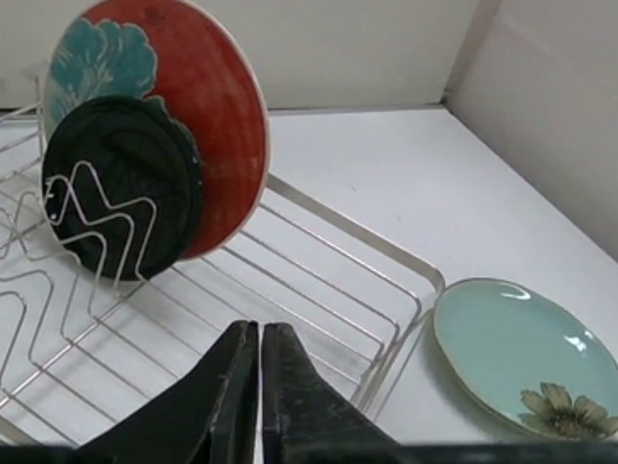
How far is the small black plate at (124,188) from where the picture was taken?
~52.0 centimetres
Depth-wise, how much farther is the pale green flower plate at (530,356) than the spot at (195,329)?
~9.6 centimetres
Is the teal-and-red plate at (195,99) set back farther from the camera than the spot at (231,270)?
No
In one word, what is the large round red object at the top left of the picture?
Plate
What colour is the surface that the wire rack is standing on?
White
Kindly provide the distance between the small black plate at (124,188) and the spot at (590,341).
~47.2 centimetres
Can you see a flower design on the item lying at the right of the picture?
Yes, there is a flower design near its lower edge.
